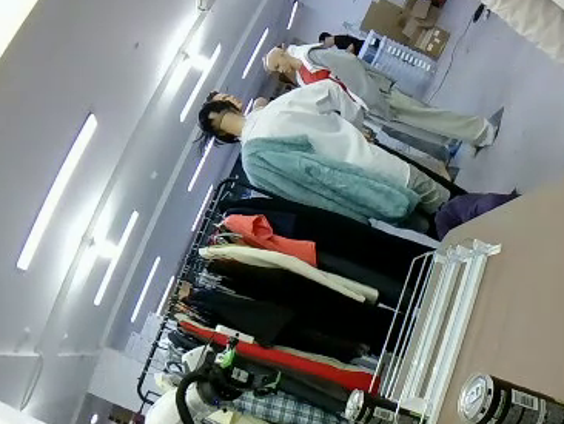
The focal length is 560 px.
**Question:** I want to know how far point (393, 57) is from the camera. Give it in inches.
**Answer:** Point (393, 57) sits 187.4 inches from the camera.

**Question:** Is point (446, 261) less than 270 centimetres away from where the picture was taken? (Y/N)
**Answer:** Y

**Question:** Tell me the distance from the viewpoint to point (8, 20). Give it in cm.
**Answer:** The camera sees point (8, 20) at a depth of 180.0 centimetres.

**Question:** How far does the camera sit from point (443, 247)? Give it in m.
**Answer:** The estimated depth of point (443, 247) from the camera is 1.167 metres.

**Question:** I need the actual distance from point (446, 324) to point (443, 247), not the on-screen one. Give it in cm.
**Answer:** The segment joining point (446, 324) and point (443, 247) has a length of 22.3 centimetres.

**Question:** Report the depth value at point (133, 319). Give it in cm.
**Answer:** Measured from the camera, point (133, 319) is 467.9 centimetres away.

